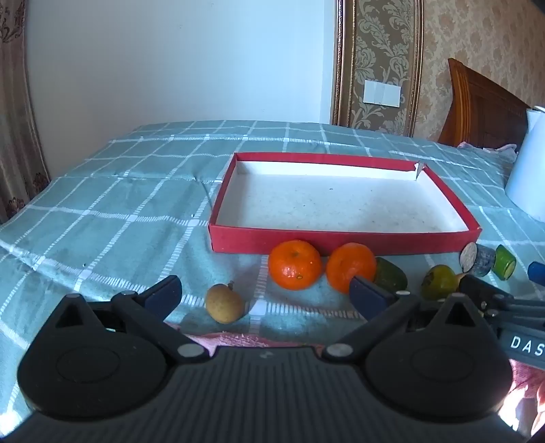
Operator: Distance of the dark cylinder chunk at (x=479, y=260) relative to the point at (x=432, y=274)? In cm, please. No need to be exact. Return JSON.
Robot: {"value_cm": 7}
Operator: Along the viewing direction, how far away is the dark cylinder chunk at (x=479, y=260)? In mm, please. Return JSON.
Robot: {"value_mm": 188}
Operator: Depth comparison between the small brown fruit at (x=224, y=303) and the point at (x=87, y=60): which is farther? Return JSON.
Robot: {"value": "point at (x=87, y=60)"}
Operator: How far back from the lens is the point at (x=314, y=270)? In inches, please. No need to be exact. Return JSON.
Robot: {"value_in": 8}
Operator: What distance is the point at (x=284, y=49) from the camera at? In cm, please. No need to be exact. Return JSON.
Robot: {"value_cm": 77}
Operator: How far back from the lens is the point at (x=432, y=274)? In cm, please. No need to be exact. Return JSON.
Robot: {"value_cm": 18}
